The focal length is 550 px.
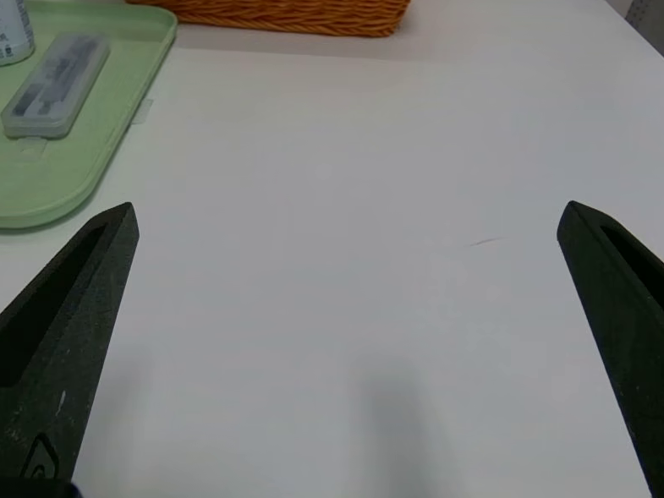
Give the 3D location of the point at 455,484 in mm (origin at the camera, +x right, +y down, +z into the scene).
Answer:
(41, 79, 188)

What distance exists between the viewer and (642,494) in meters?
0.192

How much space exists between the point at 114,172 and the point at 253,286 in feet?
0.375

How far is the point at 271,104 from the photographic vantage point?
36.1 centimetres

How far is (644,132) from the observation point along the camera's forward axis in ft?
1.229

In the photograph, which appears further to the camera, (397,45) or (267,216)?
(397,45)

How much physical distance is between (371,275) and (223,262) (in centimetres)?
6.9

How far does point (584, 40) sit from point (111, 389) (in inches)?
18.76

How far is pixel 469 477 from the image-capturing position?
0.190m

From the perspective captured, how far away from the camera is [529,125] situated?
368mm

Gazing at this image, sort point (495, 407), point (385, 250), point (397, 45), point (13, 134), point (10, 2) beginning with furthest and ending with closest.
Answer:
point (397, 45)
point (10, 2)
point (13, 134)
point (385, 250)
point (495, 407)

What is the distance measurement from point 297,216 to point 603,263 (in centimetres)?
19.2

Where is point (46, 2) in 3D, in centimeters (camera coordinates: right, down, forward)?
(-23.2, -20.1, 42.7)

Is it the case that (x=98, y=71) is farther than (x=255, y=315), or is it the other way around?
(x=98, y=71)

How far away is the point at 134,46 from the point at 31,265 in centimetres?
23.1

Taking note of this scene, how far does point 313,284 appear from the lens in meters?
0.248

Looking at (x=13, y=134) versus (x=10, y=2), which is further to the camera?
(x=10, y=2)

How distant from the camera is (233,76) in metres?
0.385

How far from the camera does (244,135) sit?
0.331m

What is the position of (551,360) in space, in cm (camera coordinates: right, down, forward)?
(8.9, 4.5, 22.9)

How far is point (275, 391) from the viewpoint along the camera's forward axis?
0.676ft

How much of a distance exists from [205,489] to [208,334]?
0.207 ft

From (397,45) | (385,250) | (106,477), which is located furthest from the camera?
(397,45)
